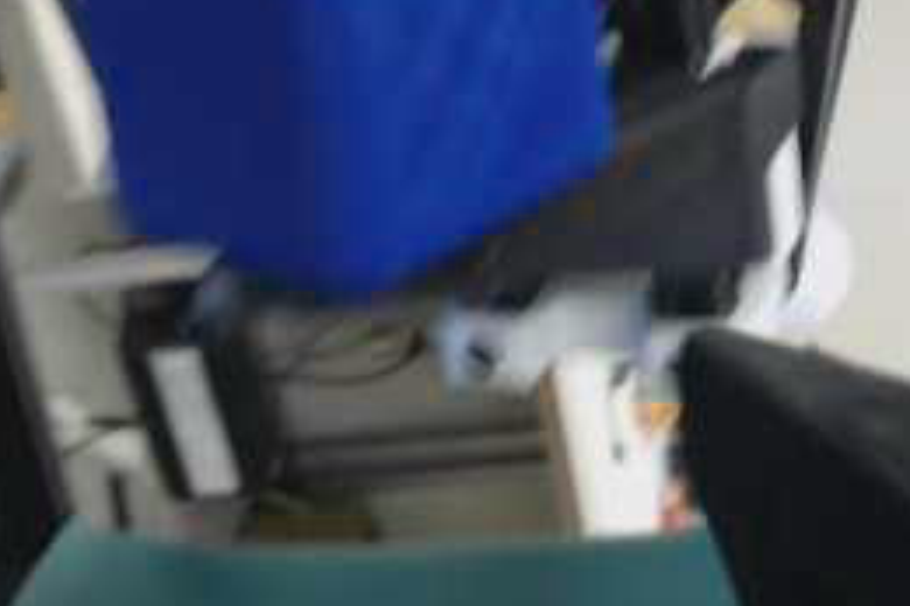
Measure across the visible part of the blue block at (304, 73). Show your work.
Real span ≈ 5.3 cm
Edges: (109, 117), (598, 9)
Apparent span = sqrt((598 - 109)^2 + (117 - 9)^2) = 501 px
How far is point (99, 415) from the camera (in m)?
2.524
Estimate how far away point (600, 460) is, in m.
2.350
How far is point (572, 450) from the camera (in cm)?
226.4
